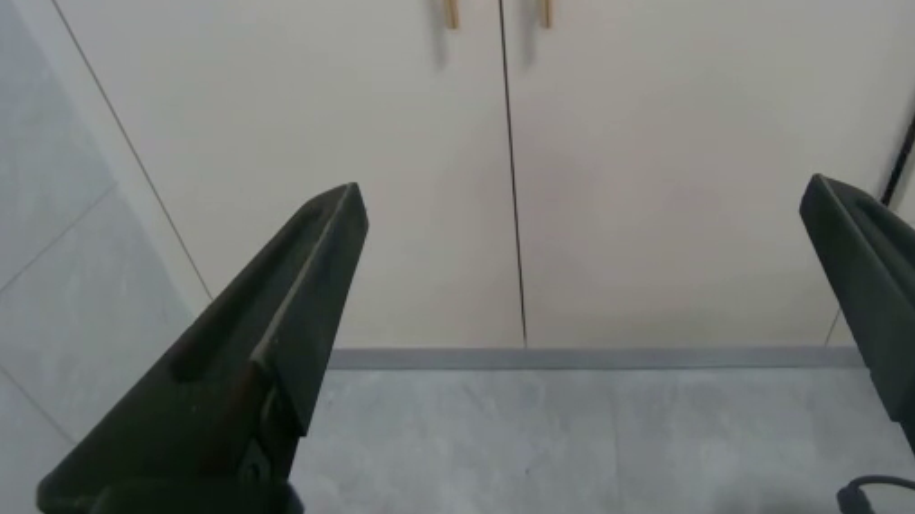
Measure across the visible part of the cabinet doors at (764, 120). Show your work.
True size ≈ 38.4 cm
Edges: (513, 120), (906, 120)
Size in the image = 906 - 513 = 393 px
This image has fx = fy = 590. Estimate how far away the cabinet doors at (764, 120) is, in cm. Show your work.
Depth = focal length * true size / size in the image = 590 * 38.4 / 393 = 57.6 cm
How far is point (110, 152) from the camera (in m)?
0.606
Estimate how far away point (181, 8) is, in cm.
51.5
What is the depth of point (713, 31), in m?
0.523
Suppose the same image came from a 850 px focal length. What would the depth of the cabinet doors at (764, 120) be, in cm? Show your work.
Depth = focal length * true size / size in the image = 850 * 38.4 / 393 = 83.1 cm
